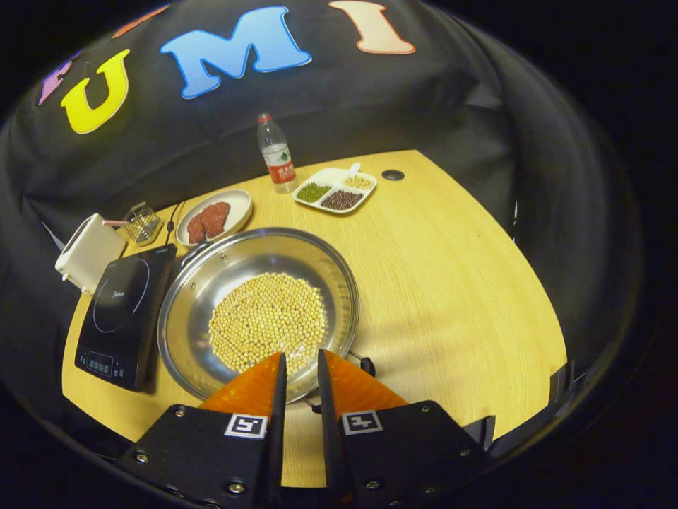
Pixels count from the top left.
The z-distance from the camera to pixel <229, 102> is 40 centimeters.
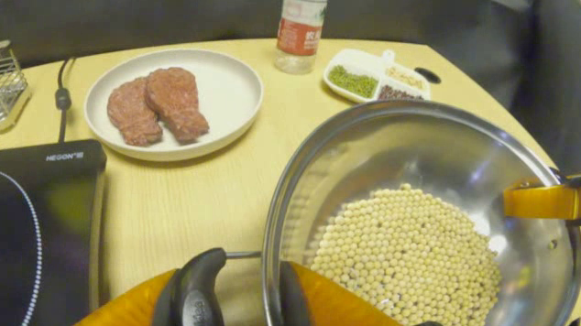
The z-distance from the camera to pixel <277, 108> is 35 centimeters.
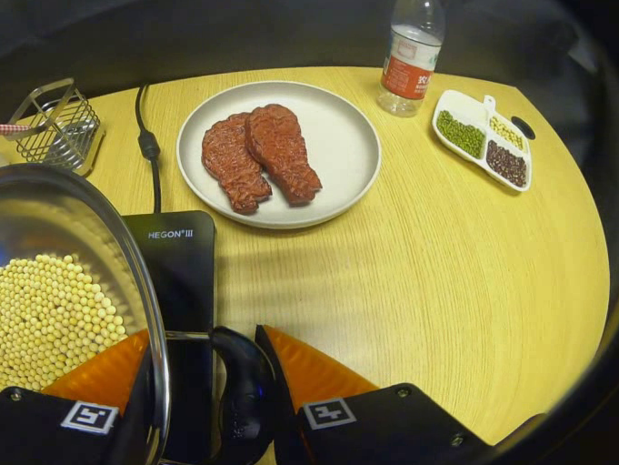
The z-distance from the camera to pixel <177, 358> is 14 centimeters.
